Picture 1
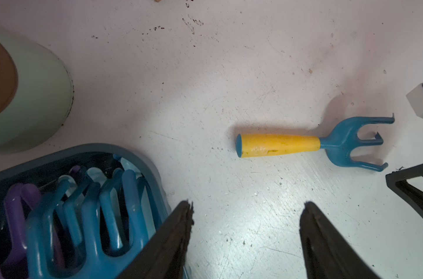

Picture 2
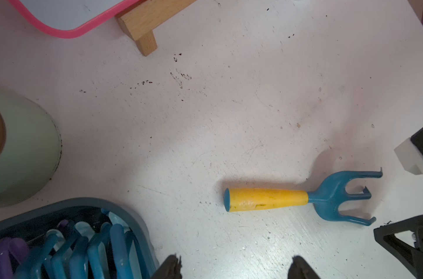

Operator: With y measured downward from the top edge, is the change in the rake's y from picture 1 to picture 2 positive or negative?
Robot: positive
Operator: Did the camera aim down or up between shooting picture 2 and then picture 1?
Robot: down
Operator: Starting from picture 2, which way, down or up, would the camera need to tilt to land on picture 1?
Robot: down
